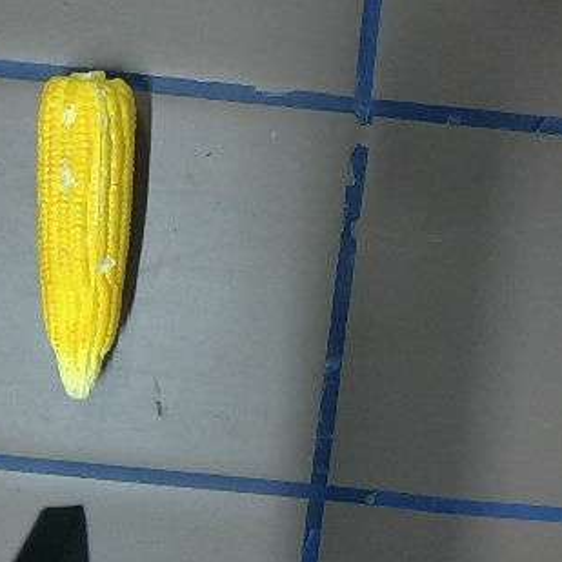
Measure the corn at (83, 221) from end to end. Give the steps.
Physical size ≈ 18.8 cm
Edges: (79, 397), (88, 73)
Size in the image = √((88 - 79)² + (397 - 73)²) = 324 px
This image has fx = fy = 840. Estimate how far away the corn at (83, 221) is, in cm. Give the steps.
Depth = focal length · physical size / size in the image = 840 · 18.8 / 324 = 48.7 cm
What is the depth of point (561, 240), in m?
0.496
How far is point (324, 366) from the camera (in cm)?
50.9
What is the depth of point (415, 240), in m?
0.496
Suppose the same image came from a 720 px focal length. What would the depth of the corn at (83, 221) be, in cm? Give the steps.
Depth = focal length · physical size / size in the image = 720 · 18.8 / 324 = 41.8 cm
